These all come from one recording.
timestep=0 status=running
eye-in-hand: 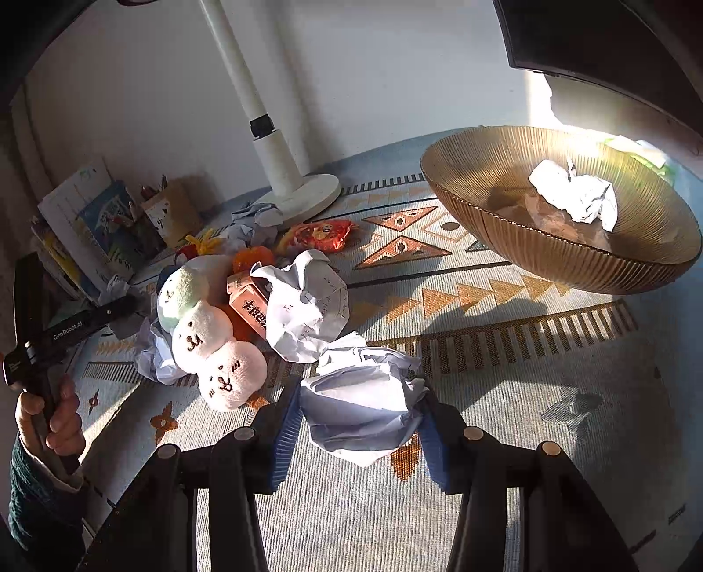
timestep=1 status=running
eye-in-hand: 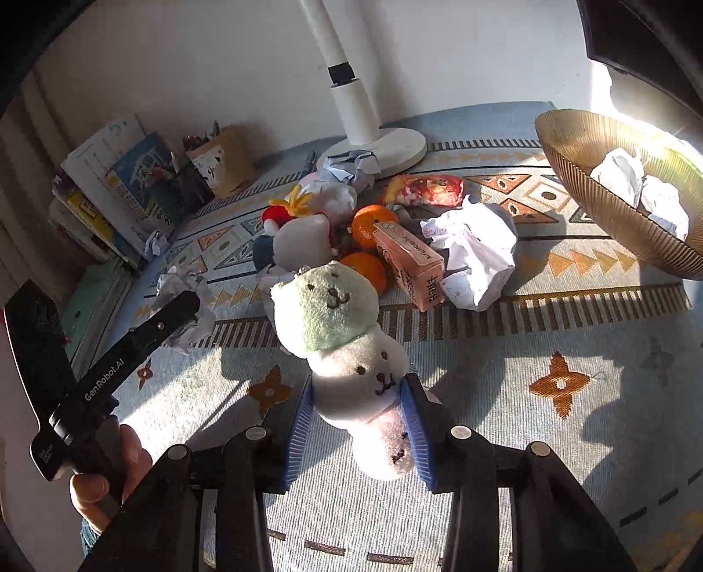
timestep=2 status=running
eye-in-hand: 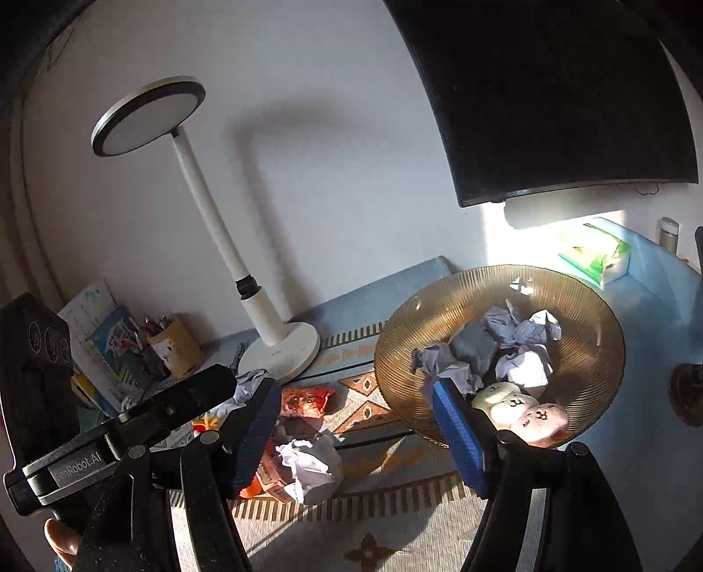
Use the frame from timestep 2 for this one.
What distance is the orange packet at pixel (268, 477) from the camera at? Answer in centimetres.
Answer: 21.8 centimeters
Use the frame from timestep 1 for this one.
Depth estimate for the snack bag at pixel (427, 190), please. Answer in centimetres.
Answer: 23.4 centimeters
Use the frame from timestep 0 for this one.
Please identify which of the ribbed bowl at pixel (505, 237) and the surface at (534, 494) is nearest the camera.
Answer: the surface at (534, 494)
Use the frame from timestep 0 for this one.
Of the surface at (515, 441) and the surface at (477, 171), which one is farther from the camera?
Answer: the surface at (477, 171)
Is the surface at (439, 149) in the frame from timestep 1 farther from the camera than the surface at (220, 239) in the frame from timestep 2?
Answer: no
